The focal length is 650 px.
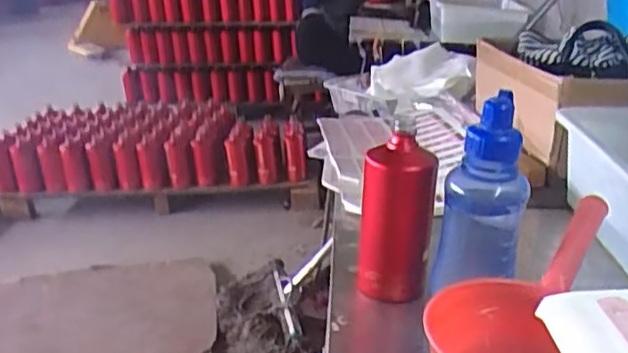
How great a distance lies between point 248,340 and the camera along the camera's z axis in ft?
5.640

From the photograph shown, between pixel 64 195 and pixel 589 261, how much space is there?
85.18 inches

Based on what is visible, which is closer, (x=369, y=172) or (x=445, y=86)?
(x=369, y=172)

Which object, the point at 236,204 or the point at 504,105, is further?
the point at 236,204

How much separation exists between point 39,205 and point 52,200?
5.2 centimetres

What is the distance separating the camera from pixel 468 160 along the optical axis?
0.648m

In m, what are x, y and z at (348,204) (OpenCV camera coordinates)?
(0.053, 0.043, 0.989)

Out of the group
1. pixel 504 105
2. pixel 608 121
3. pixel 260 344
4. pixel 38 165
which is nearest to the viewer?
pixel 504 105

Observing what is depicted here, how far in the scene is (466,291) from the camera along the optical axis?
0.623 metres

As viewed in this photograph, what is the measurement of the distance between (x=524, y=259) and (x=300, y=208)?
174.7 cm

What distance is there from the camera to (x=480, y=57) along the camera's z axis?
1495 millimetres

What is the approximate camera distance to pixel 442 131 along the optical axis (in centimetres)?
132.0

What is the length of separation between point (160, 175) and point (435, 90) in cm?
123.6

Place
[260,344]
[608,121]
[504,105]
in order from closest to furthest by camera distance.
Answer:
[504,105] → [608,121] → [260,344]

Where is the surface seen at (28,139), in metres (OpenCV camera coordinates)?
(-1.116, -0.141, 2.754)

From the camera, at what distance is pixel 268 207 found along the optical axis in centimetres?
262.5

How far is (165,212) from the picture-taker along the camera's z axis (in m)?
2.645

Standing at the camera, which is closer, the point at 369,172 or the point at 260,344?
the point at 369,172

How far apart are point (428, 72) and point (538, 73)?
3.189 ft

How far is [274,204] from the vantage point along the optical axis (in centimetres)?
260.1

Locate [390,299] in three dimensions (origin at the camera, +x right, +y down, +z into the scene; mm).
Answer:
(87, 141, 732)

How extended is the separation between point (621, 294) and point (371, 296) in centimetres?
29.1

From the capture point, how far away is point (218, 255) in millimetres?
2597
